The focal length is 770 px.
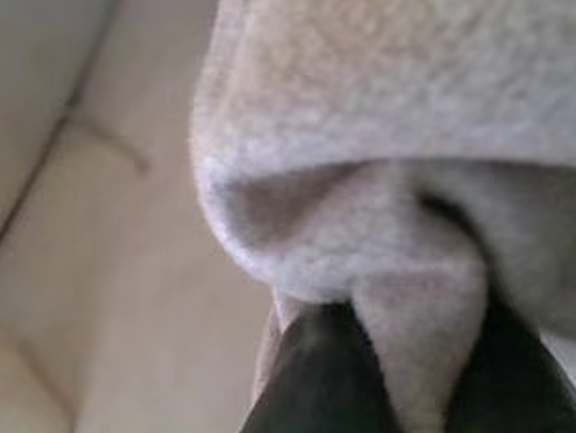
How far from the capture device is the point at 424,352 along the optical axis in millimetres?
65

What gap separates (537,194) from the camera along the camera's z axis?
0.068m

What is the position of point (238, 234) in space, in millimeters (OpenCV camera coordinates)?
(-5, 2, 73)

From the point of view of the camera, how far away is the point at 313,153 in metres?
0.065

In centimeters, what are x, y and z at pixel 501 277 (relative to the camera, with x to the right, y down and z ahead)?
(2.0, 0.6, 7.1)

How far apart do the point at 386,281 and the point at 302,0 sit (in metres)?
0.024

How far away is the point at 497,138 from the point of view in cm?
6.0

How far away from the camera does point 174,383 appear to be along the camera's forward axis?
783mm

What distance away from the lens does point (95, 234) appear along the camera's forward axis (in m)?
0.939

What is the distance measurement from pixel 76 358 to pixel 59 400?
0.050 meters

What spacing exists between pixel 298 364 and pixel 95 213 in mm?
917

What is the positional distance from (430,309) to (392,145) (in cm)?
1.4

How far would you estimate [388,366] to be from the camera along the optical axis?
0.066m

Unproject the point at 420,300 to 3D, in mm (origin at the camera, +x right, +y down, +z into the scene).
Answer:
(11, 7, 65)

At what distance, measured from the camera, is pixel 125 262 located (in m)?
0.883

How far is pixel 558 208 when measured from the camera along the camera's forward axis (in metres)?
0.069
